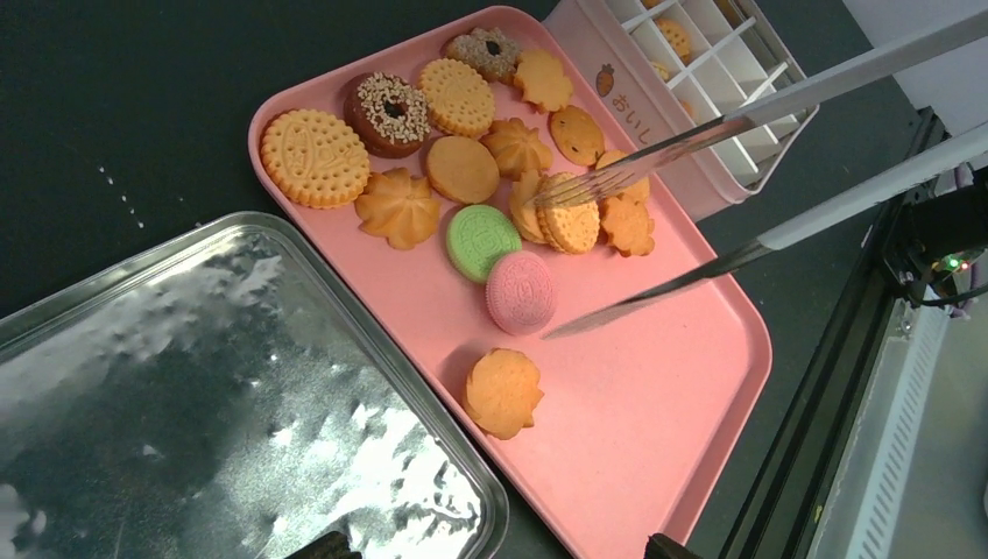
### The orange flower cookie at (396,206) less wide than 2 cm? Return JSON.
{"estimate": false}

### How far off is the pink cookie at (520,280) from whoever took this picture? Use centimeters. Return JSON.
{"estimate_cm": 25.9}

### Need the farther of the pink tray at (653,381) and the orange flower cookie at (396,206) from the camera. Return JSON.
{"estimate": "pink tray"}

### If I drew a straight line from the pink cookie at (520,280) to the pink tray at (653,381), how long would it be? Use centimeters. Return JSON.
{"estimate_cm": 11.1}

